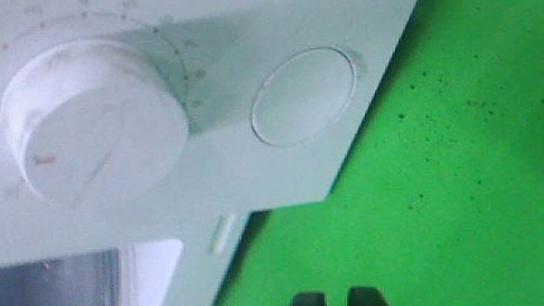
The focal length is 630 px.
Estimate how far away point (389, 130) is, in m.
0.21
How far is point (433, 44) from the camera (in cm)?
19.8
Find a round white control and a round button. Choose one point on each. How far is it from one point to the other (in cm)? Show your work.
Round white control: at (95, 125), depth ~ 13.0 cm
Round button: at (304, 95), depth ~ 17.8 cm
Gap across the image ~ 4.3 cm
Depth gap = 17.8 - 13.0 = 4.8 cm
Distance = sqrt(gap across the image**2 + depth gap**2) = sqrt(4.3**2 + 4.8**2) = 6.4 cm
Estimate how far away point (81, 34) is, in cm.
13.2
